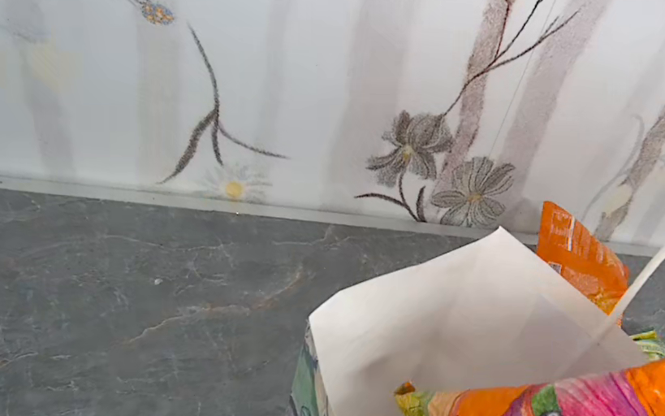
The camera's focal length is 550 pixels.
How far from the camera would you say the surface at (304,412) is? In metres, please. Approximately 0.197 metres
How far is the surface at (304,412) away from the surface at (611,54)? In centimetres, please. Approximately 50.7 centimetres
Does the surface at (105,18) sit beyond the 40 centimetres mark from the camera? Yes
